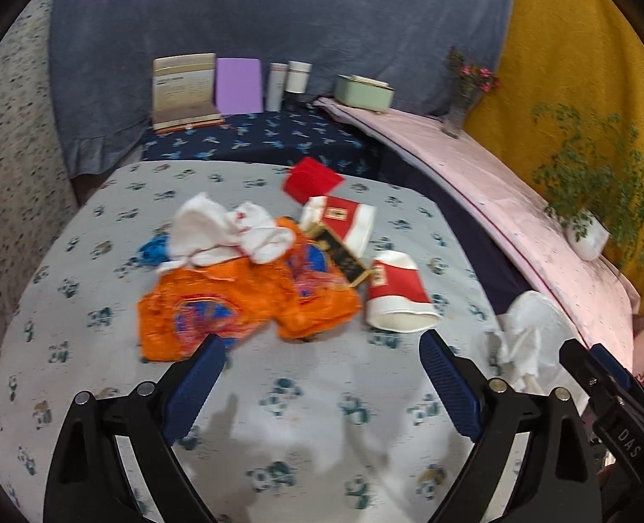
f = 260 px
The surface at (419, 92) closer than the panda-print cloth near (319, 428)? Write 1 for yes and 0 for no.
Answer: 0
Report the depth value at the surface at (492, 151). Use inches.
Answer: Roughly 38.0 in.
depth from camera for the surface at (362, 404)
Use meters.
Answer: Estimated at 0.205 m.
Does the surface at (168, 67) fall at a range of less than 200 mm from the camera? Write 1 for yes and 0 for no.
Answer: 0
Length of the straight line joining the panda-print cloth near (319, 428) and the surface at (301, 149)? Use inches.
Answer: Close to 25.1 in.
